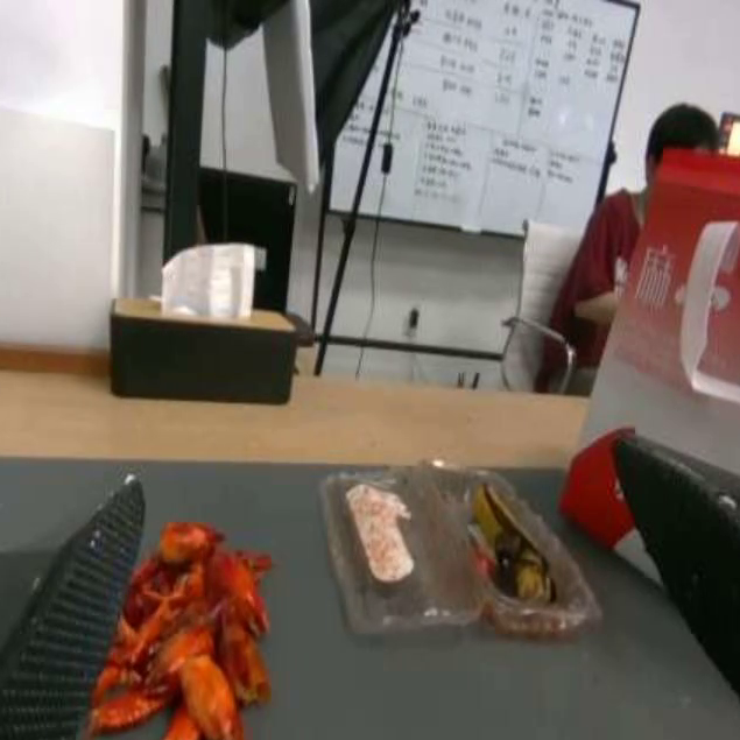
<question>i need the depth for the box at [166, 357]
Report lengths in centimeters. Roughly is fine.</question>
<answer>69</answer>
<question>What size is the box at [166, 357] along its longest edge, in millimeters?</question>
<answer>225</answer>
